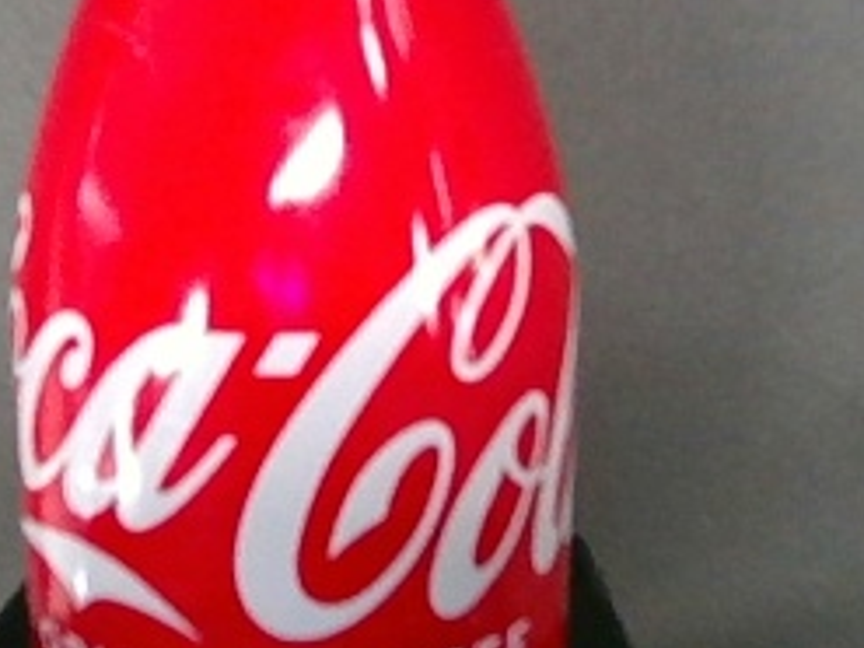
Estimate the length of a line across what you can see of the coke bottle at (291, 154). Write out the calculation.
Physical size ≈ 4.3 cm
Endpoints: (36, 154), (554, 154)
Apparent size = 554 − 36 = 518 px
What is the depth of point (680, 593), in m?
0.17
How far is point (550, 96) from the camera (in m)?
0.16
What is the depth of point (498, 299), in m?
0.10
